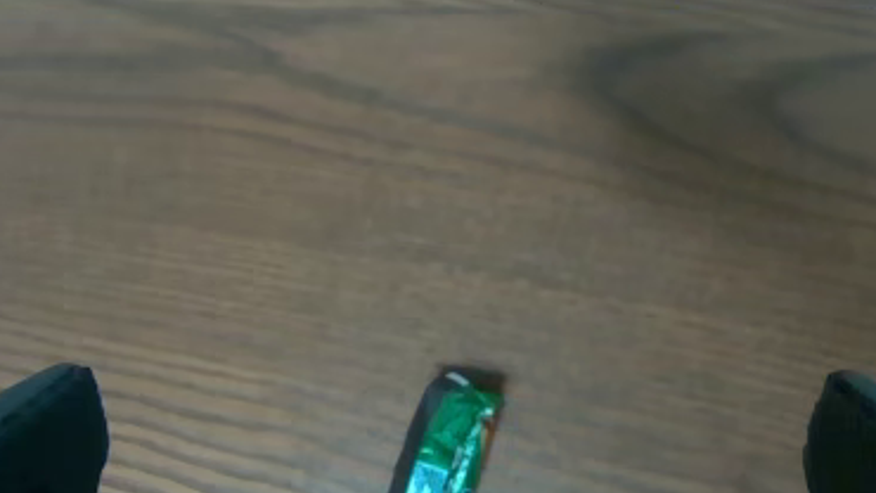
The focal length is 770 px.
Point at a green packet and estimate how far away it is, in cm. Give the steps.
Location: (439, 465)
Edge pixels: (398, 457), (477, 481)
Span in pixels = √((477 − 398)² + (481 − 457)²) = 83 px
Real span ≈ 3.5 cm
Distance from the camera = focal length × real span ÷ span in pixels = 770 × 3.5 ÷ 83 = 32.5 cm
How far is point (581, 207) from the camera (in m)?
0.378
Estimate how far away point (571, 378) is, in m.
0.350
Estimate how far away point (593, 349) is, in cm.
35.4
